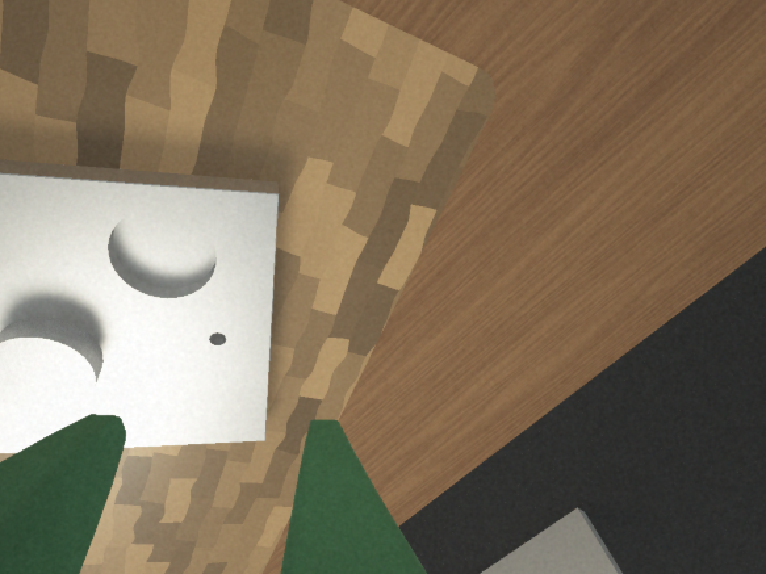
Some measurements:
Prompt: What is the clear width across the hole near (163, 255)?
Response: 54 mm

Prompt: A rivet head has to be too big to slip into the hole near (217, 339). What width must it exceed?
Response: 10 mm

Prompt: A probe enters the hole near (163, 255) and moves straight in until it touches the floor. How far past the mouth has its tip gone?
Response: 11 mm

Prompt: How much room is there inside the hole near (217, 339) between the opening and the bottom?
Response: 7 mm

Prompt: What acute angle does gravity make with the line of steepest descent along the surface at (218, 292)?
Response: 90 degrees

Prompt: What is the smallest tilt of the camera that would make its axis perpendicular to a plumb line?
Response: 56 degrees

